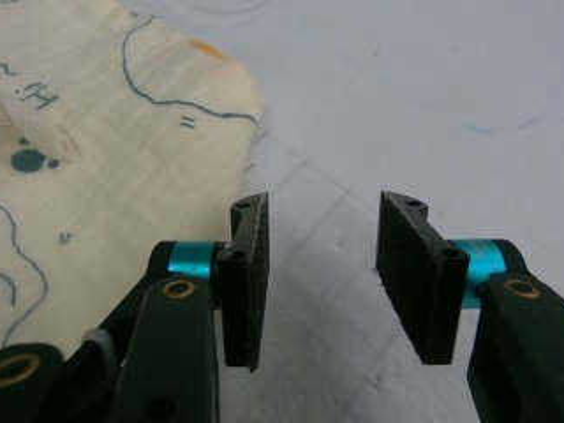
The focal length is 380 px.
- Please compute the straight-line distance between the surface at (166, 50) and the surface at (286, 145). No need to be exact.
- 6 centimeters.
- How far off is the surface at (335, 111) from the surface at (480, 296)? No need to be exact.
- 10 centimeters.
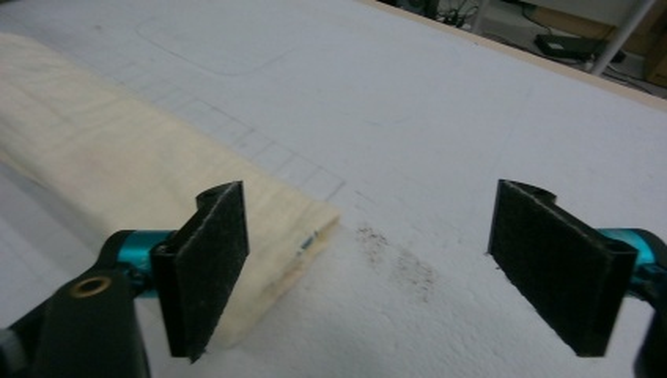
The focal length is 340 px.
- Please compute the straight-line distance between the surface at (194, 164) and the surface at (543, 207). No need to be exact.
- 17 centimeters.
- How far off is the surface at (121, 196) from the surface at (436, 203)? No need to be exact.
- 17 centimeters.
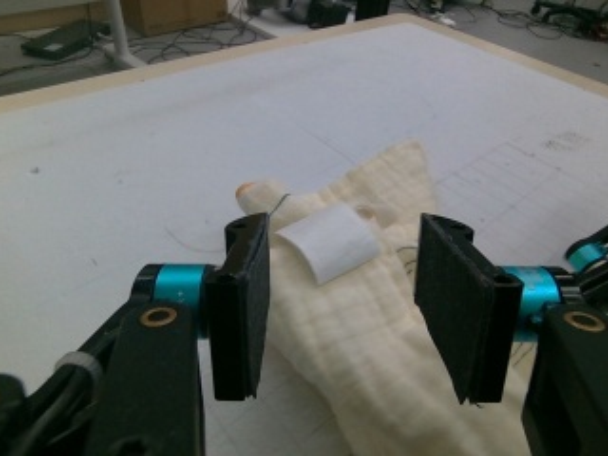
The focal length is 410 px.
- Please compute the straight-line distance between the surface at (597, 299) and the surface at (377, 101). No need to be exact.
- 26 centimeters.
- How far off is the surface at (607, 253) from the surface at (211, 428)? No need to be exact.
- 20 centimeters.
